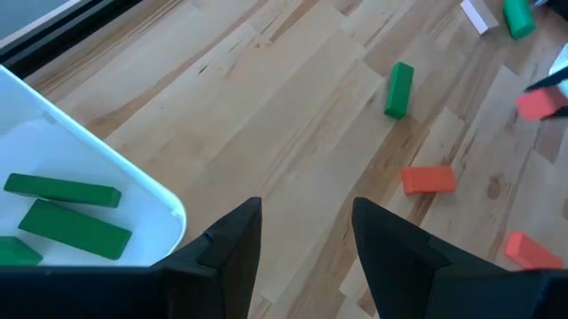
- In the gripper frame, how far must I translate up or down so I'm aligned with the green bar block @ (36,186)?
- Down by 42 mm
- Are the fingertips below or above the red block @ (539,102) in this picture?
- Below
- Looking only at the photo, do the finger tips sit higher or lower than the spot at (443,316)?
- Higher
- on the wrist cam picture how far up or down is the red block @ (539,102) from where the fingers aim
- Up by 9 mm
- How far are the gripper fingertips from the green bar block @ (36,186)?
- ~243 mm
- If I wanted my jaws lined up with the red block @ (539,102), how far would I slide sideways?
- Right by 275 mm
